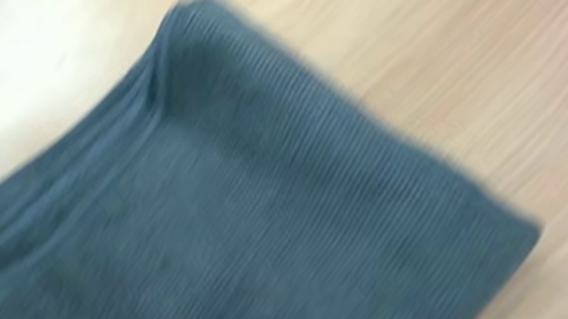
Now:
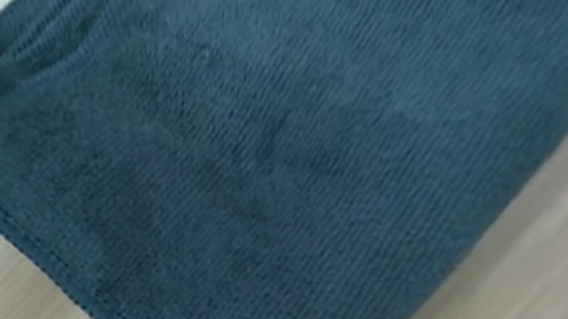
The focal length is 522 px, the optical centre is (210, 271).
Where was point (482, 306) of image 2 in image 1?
out of view
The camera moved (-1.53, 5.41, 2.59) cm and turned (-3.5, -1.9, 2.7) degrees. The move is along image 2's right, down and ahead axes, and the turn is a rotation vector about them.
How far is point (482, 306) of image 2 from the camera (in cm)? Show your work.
In image 1: out of view, so can't triangulate
Estimated depth: about 16.9 cm
